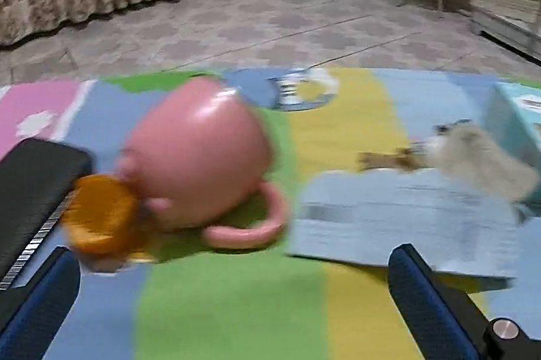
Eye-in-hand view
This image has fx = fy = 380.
> To list the pink mug ahead of the fuzzy beige wad when naming things across the image from one edge to the other, which edge, right or left, do you begin at?
Left
> To get rid of the fuzzy beige wad with a single half-width crop, which side should I cut away, left or right?
Right
